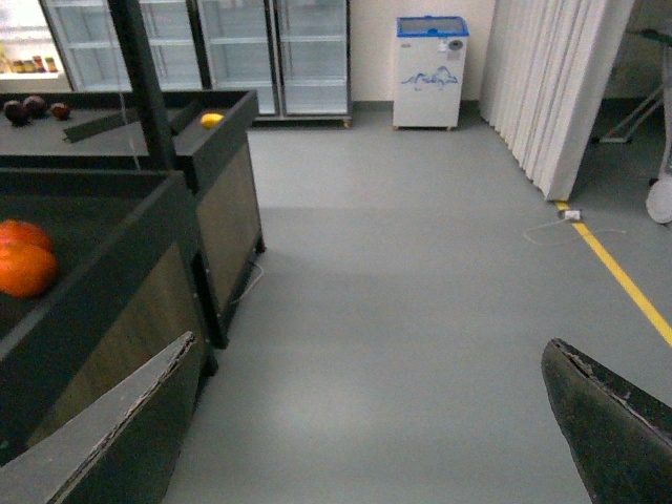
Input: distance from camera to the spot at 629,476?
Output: Around 7 centimeters
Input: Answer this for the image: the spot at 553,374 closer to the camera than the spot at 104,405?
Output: No
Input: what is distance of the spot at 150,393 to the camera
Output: Around 8 centimeters
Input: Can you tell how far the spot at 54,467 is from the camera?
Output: Around 6 centimeters
